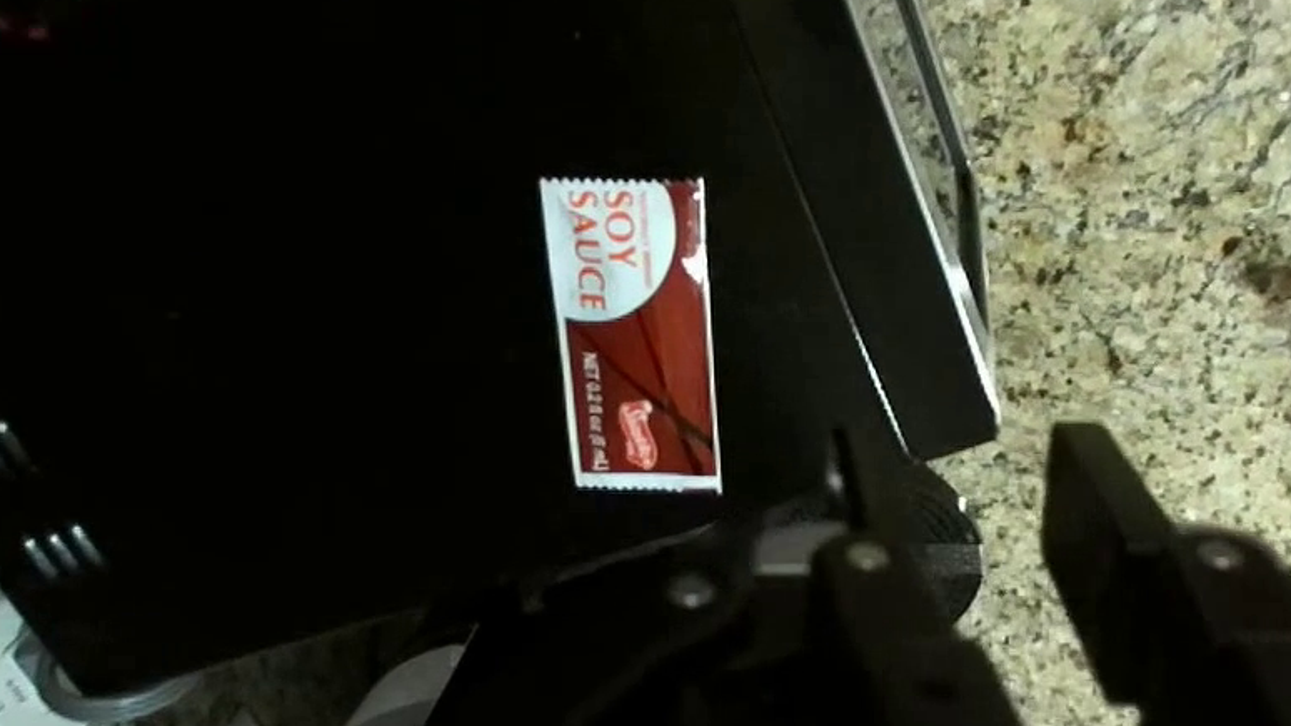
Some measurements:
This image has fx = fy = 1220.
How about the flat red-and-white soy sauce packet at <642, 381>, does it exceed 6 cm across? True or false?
False
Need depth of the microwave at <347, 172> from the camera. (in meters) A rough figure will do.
Roughly 0.33 m.
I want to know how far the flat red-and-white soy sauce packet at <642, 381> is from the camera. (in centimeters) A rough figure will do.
Looks like 35 cm.
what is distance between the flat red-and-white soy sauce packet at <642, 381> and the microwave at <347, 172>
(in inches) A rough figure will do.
roughly 4 in
